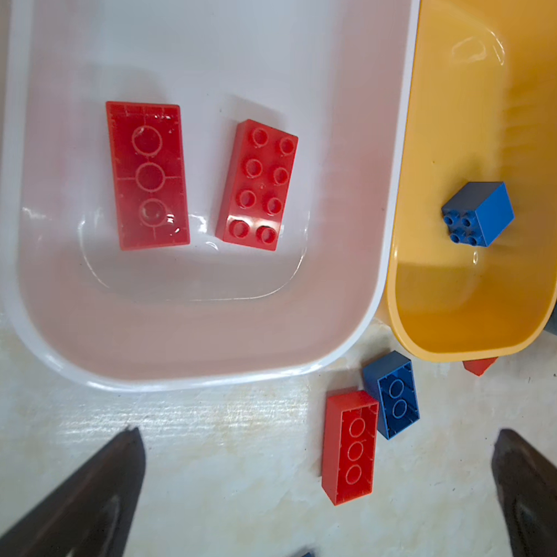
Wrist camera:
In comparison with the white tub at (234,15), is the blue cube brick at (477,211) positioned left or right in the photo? right
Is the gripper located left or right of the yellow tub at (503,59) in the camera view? left
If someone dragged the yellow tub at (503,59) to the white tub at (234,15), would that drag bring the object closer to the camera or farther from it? closer
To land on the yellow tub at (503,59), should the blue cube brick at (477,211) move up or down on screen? up
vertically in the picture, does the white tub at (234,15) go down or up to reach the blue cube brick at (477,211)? down
